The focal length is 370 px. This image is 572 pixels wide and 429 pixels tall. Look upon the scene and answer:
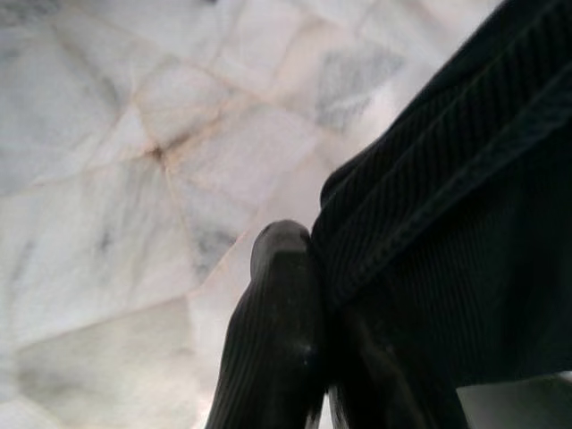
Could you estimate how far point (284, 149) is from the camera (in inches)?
30.14

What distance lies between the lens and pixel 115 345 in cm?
65.1

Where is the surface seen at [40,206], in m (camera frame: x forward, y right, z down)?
(0.742, -0.517, -0.018)

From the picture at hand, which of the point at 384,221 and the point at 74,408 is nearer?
the point at 384,221

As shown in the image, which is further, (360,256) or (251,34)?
(251,34)

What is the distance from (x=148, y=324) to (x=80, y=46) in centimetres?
65.1

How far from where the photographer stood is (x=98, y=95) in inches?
31.39

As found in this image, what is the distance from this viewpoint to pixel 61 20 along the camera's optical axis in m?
0.835

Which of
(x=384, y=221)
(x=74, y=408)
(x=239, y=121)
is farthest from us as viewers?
(x=239, y=121)

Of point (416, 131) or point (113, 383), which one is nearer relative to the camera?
point (416, 131)

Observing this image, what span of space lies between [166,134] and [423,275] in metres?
0.771

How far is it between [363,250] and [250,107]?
77.0 centimetres

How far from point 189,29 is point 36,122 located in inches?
15.82

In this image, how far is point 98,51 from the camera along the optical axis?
2.683ft

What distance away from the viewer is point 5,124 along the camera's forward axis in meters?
0.790

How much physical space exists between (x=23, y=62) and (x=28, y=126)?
15.8 centimetres

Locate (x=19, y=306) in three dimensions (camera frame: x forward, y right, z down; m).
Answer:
(0.664, -0.502, 0.168)

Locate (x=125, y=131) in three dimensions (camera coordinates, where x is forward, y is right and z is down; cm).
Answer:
(77.6, -35.6, -18.1)

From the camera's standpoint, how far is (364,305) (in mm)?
60

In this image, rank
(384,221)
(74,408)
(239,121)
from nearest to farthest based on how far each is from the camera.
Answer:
(384,221) < (74,408) < (239,121)

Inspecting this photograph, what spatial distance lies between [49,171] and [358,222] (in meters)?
0.881

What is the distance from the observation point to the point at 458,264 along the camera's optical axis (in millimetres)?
85

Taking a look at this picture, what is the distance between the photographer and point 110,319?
2.177 feet
